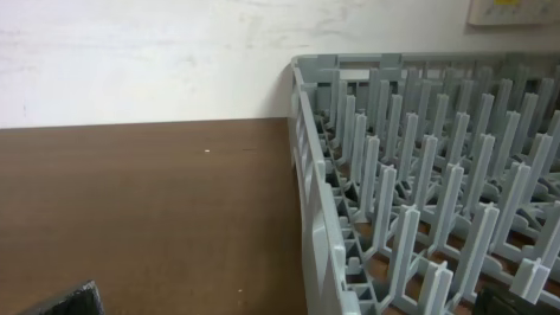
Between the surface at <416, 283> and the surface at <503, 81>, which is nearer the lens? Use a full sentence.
The nearer to the camera, of the surface at <503, 81> and the surface at <416, 283>, is the surface at <416, 283>.
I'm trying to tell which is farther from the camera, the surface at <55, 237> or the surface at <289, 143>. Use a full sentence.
Of the surface at <55, 237> and the surface at <289, 143>, the more distant from the viewpoint is the surface at <289, 143>.
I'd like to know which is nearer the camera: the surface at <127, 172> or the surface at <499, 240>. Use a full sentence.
Of the two, the surface at <127, 172> and the surface at <499, 240>, the one nearest the camera is the surface at <499, 240>.
